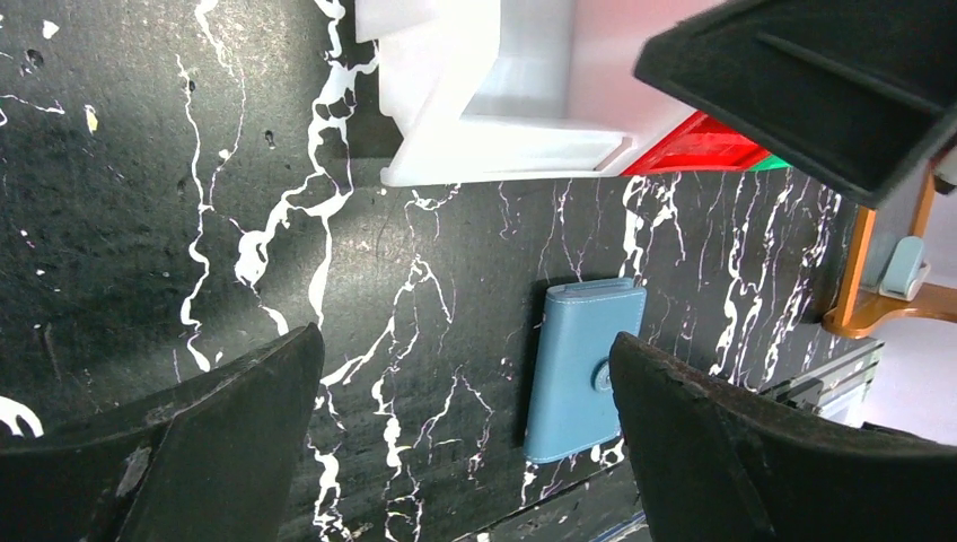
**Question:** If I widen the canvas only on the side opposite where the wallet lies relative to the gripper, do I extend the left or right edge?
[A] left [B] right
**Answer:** [A]

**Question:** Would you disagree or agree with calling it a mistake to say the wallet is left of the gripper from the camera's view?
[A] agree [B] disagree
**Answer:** [A]

